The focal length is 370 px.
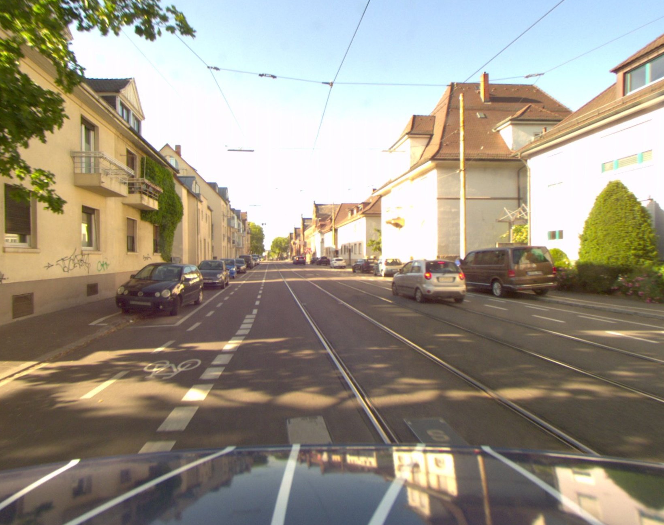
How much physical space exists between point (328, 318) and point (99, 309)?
24.9ft

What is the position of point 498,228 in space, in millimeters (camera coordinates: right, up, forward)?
(12157, 2499, 28823)

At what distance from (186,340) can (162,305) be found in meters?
2.42

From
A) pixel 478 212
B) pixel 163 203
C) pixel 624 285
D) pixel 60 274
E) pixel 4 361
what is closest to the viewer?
pixel 4 361

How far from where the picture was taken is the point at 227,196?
169ft

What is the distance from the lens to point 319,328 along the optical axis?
849cm

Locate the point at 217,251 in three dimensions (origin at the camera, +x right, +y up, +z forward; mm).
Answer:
(-14774, 1316, 45609)

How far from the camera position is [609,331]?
29.2 feet

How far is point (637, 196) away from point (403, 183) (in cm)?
1993

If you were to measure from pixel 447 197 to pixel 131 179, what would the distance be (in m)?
21.3

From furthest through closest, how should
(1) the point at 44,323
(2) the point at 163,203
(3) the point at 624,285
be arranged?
(2) the point at 163,203 → (3) the point at 624,285 → (1) the point at 44,323

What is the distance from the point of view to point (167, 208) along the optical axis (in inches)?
763

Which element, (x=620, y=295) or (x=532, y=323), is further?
(x=620, y=295)

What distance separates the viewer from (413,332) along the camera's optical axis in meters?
8.18

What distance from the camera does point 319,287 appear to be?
63.2 feet

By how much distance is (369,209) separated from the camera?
48461mm

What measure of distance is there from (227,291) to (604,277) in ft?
50.9

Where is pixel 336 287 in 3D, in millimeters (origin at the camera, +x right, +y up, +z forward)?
(99, -1268, 19042)

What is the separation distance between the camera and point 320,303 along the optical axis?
12898mm

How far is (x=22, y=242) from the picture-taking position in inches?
394

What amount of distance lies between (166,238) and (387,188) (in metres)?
23.7

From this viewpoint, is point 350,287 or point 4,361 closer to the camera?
point 4,361

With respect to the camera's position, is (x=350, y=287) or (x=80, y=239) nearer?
(x=80, y=239)
